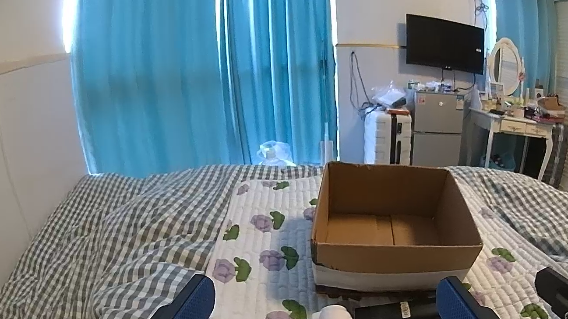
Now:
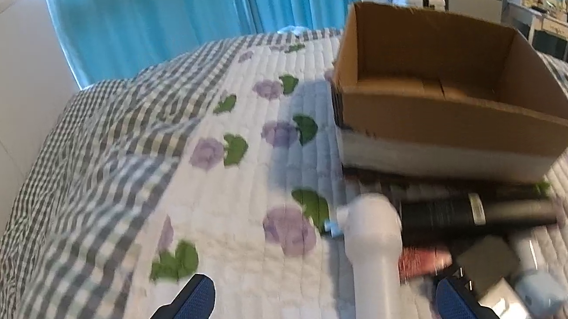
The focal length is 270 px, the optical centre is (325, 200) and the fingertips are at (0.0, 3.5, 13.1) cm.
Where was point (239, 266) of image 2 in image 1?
out of view
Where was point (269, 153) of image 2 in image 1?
[266, 275]
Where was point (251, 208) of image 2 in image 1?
[256, 311]
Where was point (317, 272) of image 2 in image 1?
out of view
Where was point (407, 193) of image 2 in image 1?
[360, 302]
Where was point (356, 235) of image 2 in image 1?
out of view
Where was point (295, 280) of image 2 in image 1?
out of view
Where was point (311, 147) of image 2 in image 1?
[294, 272]
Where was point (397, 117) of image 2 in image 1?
[353, 258]
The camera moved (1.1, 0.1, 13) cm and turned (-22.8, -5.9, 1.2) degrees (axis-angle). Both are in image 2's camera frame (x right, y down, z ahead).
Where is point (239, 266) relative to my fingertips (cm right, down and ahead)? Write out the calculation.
Same point in image 1: out of view, so can't triangulate
Estimated depth: about 18.0 cm
Right of the camera: about -6.1 cm
Down from the camera: about 4.7 cm
From the fingertips = (right, down, depth) - fingertips = (-6.1, 4.7, 18.0) - (0.0, 3.5, 13.1) = (-6.1, 1.2, 4.9) cm
Is that point where the fingertips would close? no
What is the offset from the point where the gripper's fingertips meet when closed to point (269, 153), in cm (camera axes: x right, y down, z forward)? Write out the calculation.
Same point in image 1: (266, 275)
Lens distortion: too large to triangulate
Estimated depth: about 25.8 cm
Right of the camera: about -5.5 cm
Down from the camera: about -4.6 cm
From the fingertips = (right, down, depth) - fingertips = (-5.5, -4.6, 25.8) - (0.0, 3.5, 13.1) = (-5.5, -8.1, 12.7) cm
Is that point where the fingertips would close? no
